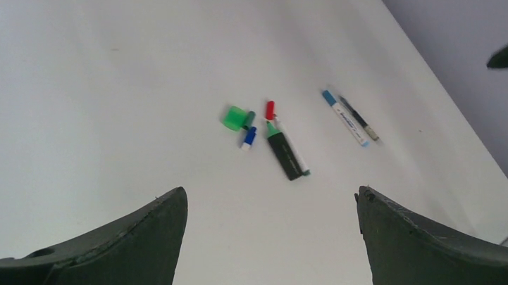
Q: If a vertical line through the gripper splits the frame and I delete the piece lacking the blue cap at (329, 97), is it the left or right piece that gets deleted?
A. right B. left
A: B
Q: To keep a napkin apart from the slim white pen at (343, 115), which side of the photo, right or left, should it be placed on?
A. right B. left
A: B
